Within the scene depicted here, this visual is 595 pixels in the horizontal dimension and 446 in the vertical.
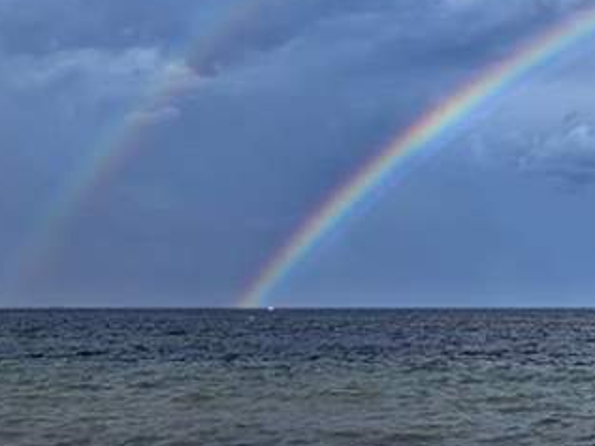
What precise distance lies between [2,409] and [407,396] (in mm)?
11162

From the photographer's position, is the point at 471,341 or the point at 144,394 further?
the point at 471,341

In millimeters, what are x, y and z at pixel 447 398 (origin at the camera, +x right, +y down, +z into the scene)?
(4249, 4975, 29264)

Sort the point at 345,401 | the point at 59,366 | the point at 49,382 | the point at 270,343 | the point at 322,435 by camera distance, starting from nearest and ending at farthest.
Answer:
the point at 322,435
the point at 345,401
the point at 49,382
the point at 59,366
the point at 270,343

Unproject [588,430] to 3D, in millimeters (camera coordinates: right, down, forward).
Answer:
(6274, 4464, 22008)

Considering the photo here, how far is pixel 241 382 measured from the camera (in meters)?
35.1

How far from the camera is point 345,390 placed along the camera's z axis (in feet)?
104

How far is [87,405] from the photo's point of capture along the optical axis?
28493mm

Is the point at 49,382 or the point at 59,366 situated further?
the point at 59,366

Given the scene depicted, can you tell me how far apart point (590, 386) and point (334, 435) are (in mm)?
14043

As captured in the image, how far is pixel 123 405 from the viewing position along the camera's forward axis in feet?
93.1

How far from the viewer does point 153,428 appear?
76.8ft

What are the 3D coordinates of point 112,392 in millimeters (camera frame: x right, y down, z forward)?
(-5700, 5232, 32304)

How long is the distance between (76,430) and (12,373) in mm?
18019

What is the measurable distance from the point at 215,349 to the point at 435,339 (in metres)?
19.4

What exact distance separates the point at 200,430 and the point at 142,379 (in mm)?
14900

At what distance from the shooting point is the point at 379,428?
74.5ft

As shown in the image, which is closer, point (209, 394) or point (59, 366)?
point (209, 394)

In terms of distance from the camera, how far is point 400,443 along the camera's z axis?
20509 millimetres

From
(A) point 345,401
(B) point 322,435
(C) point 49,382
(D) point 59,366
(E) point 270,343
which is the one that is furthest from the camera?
(E) point 270,343

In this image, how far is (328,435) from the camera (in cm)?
2161

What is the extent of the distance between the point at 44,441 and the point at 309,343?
1800 inches

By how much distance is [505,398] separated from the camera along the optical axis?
29.1m
